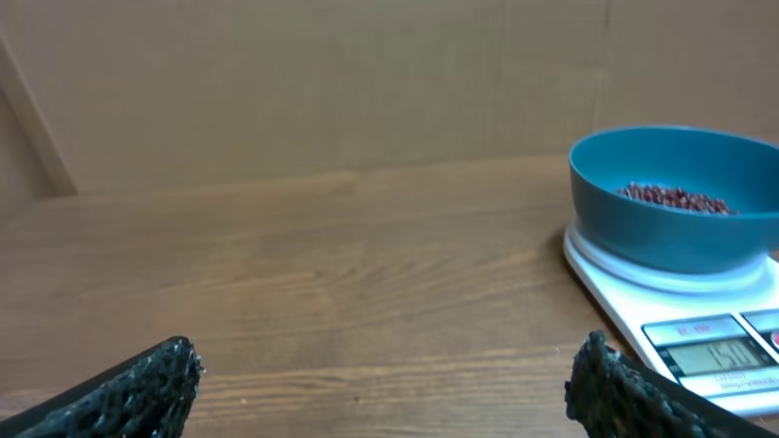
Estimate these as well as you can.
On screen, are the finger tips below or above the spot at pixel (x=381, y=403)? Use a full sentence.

The finger tips appear above the spot at pixel (x=381, y=403) in the photo.

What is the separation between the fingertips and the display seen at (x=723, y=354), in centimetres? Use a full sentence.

Measured from the fingertips, the display seen at (x=723, y=354) is 27.5 cm away.

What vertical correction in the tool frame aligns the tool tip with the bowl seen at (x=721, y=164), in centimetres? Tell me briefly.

You'd move 3.7 cm down.

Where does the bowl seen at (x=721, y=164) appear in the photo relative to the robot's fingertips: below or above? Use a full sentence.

The bowl seen at (x=721, y=164) appears above the robot's fingertips in the photo.

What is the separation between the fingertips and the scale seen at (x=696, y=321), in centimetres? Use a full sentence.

Measured from the fingertips, the scale seen at (x=696, y=321) is 28.4 cm away.

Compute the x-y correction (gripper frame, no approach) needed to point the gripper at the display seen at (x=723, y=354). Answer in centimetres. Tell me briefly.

You'd move 21.7 cm to the right and 11.9 cm down.

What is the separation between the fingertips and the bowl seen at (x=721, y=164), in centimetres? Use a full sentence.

Measured from the fingertips, the bowl seen at (x=721, y=164) is 40.0 cm away.

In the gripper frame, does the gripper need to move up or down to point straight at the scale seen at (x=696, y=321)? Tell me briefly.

You'd move down.

